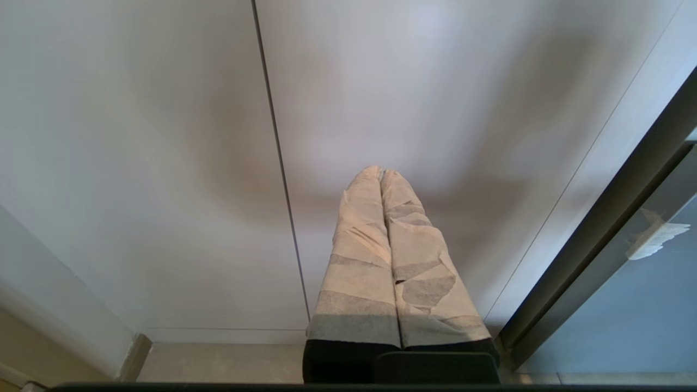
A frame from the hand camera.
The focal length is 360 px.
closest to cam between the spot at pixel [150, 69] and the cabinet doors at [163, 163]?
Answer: the spot at pixel [150, 69]
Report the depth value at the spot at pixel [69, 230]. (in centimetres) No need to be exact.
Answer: 64cm
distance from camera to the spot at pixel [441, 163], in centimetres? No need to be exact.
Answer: 54cm
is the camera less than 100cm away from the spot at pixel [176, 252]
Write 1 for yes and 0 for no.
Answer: 1
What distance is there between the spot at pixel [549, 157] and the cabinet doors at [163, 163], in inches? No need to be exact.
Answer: 23in
